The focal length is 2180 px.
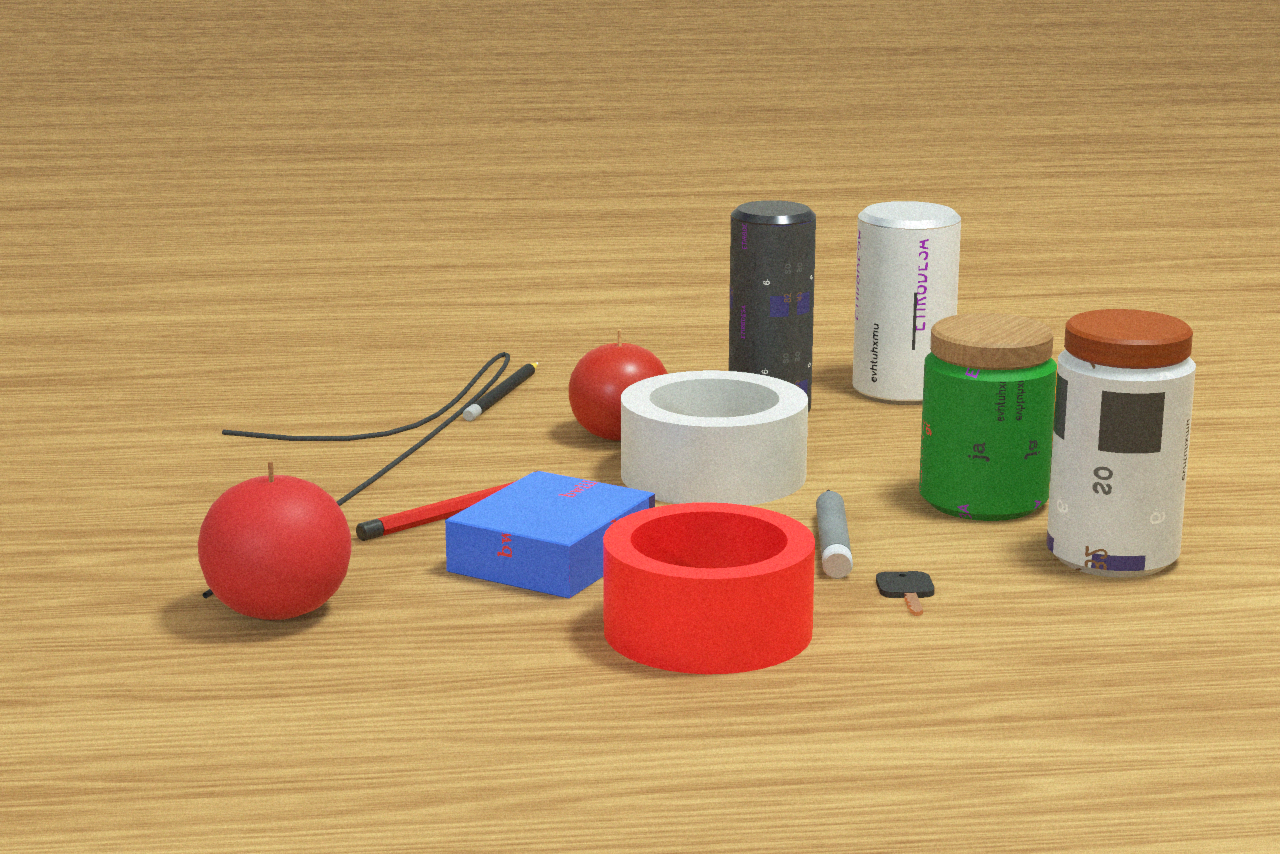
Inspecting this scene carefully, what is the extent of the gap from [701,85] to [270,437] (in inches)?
54.05

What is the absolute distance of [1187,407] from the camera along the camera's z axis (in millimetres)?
1112

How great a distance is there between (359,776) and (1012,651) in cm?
32.4

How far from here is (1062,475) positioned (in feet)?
3.710

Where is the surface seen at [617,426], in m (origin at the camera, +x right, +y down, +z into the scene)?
(-0.014, 0.000, 1.320)

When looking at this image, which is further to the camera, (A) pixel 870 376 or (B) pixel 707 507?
(A) pixel 870 376

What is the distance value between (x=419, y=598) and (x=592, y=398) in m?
0.249

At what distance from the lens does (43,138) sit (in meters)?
2.293

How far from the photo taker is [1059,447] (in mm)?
1131

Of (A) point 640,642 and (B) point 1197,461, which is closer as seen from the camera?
(A) point 640,642

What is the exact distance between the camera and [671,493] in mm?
1236

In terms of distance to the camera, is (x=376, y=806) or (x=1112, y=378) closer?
(x=376, y=806)

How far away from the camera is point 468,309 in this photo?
1.639m

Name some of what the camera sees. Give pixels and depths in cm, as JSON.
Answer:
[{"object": "key", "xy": [906, 587], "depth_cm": 111.1}]

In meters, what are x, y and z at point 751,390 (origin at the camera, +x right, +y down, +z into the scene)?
(0.066, -0.022, 1.299)

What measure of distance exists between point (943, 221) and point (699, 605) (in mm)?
459

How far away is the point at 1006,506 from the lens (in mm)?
1203

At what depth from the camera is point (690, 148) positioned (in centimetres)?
224.2
